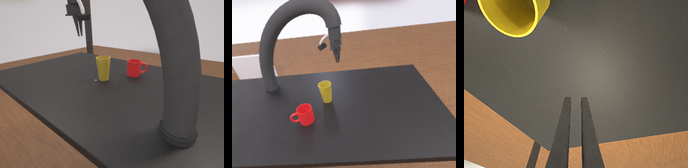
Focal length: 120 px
Relative to the camera, the spot at pixel (528, 17) sits at a depth of 0.21 metres.
Relative to the camera, the cup at (514, 14) sits at a depth of 0.19 metres.
Relative to the camera, the spot at pixel (687, 137) sits at a depth of 2.05 metres.
Relative to the camera, the spot at pixel (482, 118) sits at a depth of 2.07 metres.
Relative to the camera, the spot at pixel (500, 126) sits at a depth of 2.20 metres.
Relative to the camera, the spot at pixel (619, 66) sits at a depth of 0.31 metres.
In this image, the depth of the spot at pixel (471, 108) is roughly 1.89 metres.
Measured from the camera, the spot at pixel (526, 139) is 2.47 metres away.
